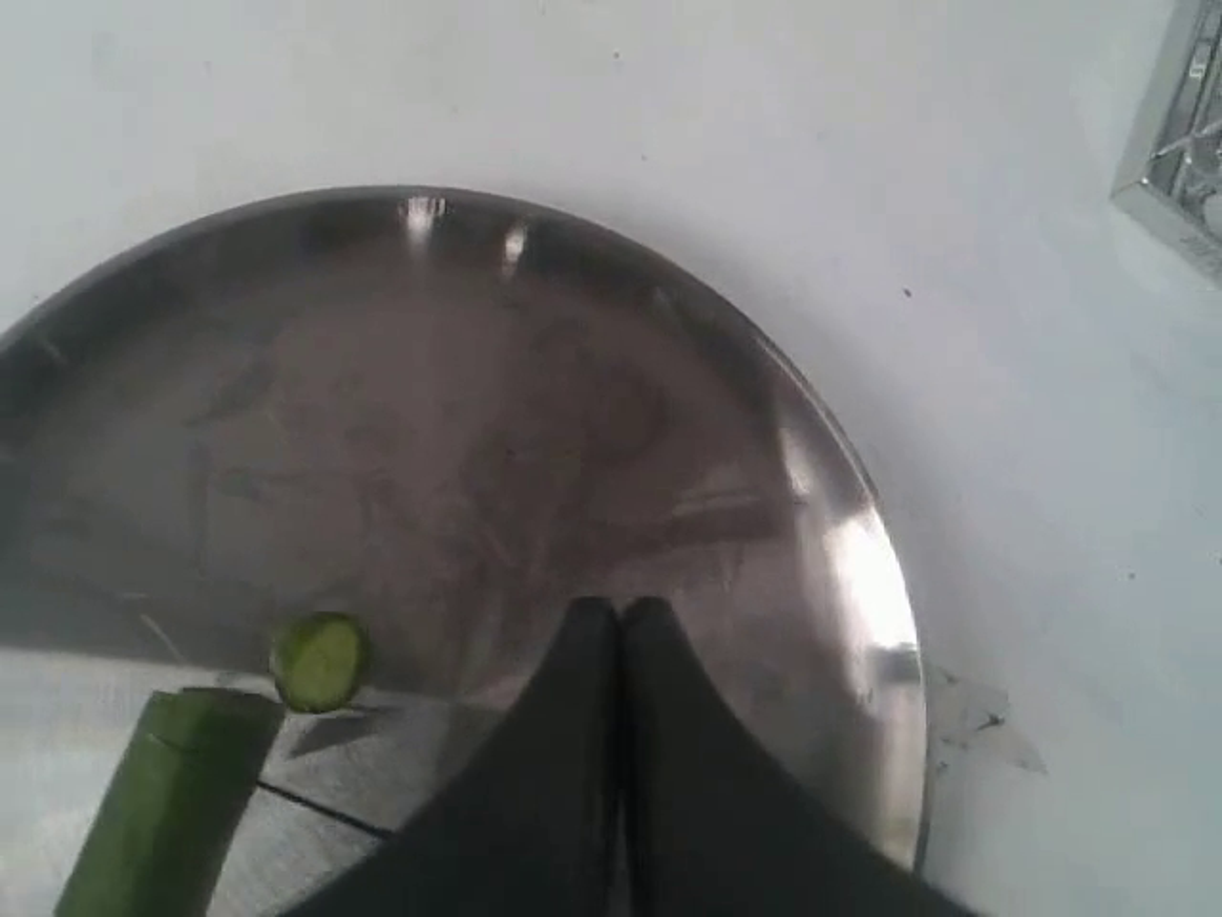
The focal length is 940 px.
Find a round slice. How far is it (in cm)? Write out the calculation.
Position in the image: (319, 650)
Endpoints: (320, 614), (320, 711)
Size in the image = 711 − 614 = 97 px
Real size ≈ 2.2 cm
Distance from the camera = focal length × real size ÷ size in the image = 940 × 2.2 ÷ 97 = 21.3 cm
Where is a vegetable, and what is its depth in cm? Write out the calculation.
Position in the image: (180, 791)
Endpoints: (109, 785), (231, 834)
Size in the image = √((231 − 109)² + (834 − 785)²) = 131 px
Real size ≈ 2.6 cm
Distance from the camera = focal length × real size ÷ size in the image = 940 × 2.6 ÷ 131 = 18.7 cm
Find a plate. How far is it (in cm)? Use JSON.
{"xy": [430, 411], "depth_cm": 24.9}
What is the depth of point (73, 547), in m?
0.22
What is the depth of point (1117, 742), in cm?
30.0
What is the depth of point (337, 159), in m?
0.27
